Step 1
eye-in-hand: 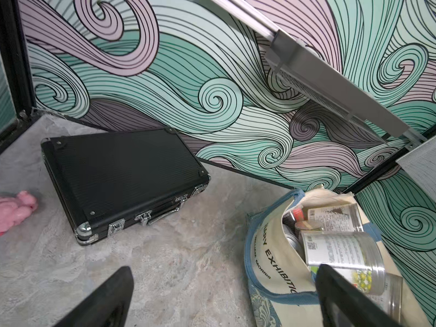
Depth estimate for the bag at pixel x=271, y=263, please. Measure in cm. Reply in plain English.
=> Its depth is about 29.3 centimetres.
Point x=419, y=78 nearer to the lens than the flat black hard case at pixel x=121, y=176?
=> no
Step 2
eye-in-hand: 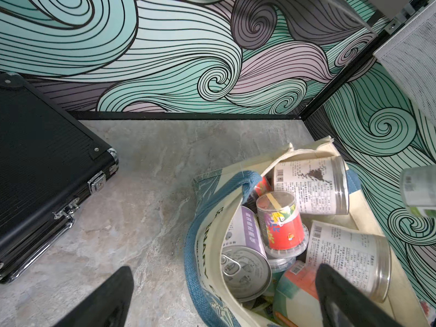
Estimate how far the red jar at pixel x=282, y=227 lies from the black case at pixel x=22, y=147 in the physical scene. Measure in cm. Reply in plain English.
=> I get 36.9 centimetres.
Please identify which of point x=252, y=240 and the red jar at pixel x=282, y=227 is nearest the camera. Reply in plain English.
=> point x=252, y=240
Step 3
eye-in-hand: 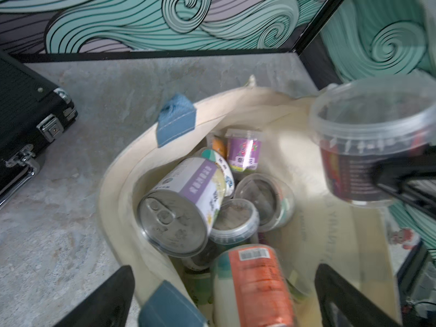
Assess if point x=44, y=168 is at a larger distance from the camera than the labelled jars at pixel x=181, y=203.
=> yes
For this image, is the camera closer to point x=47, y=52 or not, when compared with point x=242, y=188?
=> no
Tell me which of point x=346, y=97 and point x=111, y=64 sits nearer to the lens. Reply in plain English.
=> The closer one is point x=346, y=97.
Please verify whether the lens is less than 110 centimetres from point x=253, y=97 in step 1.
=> yes
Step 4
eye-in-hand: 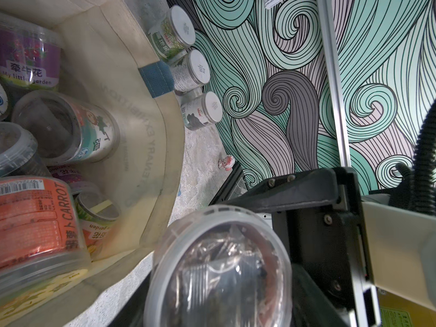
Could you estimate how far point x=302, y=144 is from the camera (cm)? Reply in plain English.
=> About 68.0 centimetres.
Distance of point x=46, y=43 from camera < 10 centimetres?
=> no
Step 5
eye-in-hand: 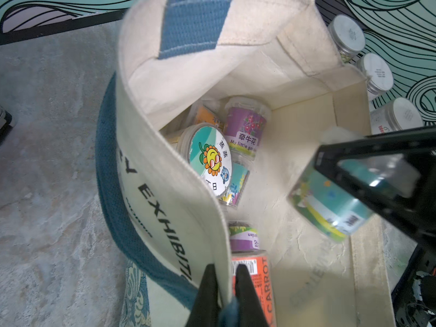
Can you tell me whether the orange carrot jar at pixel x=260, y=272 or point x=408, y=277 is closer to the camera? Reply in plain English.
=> The orange carrot jar at pixel x=260, y=272 is in front.
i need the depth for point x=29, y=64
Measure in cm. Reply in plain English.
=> 28.7 centimetres from the camera.
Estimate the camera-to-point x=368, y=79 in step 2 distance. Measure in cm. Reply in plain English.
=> Depth: 60.2 centimetres.
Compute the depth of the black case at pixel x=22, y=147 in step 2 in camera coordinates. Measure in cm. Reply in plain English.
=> Estimated at 26.2 centimetres.
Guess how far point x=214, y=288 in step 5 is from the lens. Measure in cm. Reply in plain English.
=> 7.6 centimetres.
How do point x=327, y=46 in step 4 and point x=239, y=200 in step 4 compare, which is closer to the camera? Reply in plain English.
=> Point x=239, y=200 in step 4 is in front.
